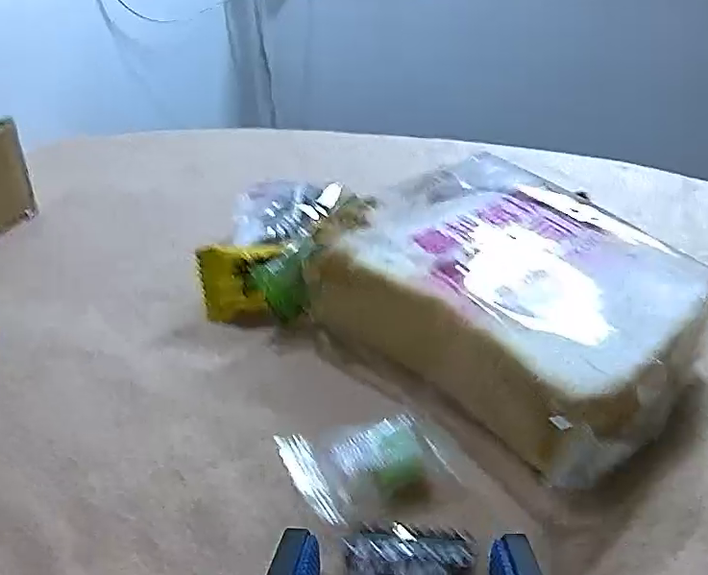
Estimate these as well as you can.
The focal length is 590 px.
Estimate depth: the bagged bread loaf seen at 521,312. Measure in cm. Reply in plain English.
The camera's distance to the bagged bread loaf seen at 521,312 comes out to 14.6 cm.

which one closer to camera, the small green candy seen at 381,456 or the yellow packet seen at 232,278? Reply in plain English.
In the depth comparison of the small green candy seen at 381,456 and the yellow packet seen at 232,278, the closer one is the small green candy.

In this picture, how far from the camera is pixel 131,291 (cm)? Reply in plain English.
The camera's distance to pixel 131,291 comes out to 24.4 cm.

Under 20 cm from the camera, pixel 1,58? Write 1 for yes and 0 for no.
0

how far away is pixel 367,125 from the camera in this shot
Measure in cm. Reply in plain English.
The photo places pixel 367,125 at a depth of 84.7 cm.

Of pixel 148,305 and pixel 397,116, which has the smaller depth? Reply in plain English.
Comparing how far pixel 148,305 and pixel 397,116 are from the camera, the nearer is pixel 148,305.

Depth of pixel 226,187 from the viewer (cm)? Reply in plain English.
The photo places pixel 226,187 at a depth of 33.9 cm.

